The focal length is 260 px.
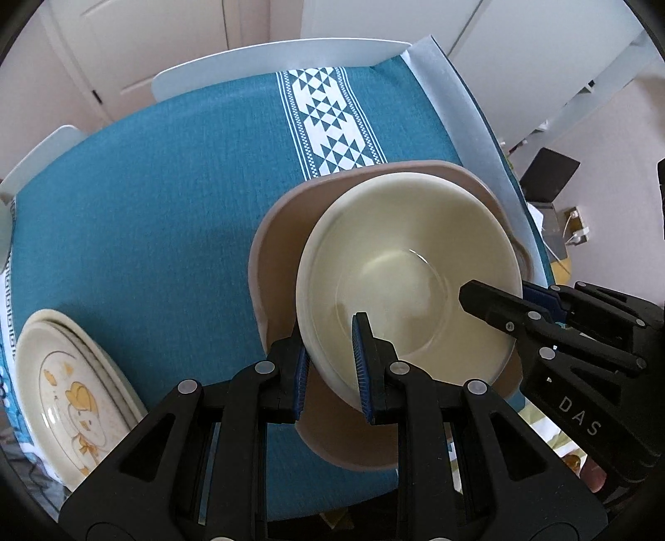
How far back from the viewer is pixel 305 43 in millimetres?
187

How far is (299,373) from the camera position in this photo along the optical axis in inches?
3.14

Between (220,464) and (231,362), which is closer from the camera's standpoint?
(220,464)

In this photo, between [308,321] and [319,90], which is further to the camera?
[319,90]

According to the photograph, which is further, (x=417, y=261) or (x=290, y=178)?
(x=290, y=178)

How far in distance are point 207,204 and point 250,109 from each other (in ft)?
0.35

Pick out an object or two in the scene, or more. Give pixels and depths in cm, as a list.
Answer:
- tan tray [279, 266]: 11.0 cm

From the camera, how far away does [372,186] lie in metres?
0.11

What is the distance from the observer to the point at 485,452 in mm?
41

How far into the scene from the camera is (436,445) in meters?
0.04

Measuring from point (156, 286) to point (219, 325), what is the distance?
0.203ft

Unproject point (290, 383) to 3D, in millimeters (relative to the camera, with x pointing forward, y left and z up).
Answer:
(74, 13, -39)

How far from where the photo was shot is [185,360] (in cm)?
15.6

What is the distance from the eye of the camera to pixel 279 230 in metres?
0.11

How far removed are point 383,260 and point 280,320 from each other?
7.0 cm

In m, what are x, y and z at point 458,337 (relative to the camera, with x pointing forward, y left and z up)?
(0.129, -0.071, -0.043)

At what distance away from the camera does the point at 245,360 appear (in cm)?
16.4

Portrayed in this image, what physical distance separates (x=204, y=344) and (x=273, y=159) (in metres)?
0.16
